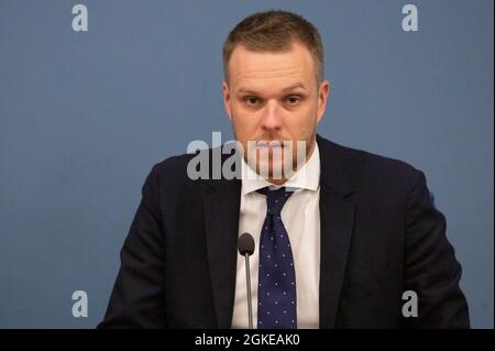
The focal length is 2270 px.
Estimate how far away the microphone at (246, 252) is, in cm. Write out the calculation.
Opposite edges: (248, 233), (248, 328)
True size parallel to the image plane ≈ 13.7 cm
Apparent size = 328 − 233 = 95 px
Distance = focal length × true size / apparent size = 2270 × 13.7 / 95 = 327.4 cm
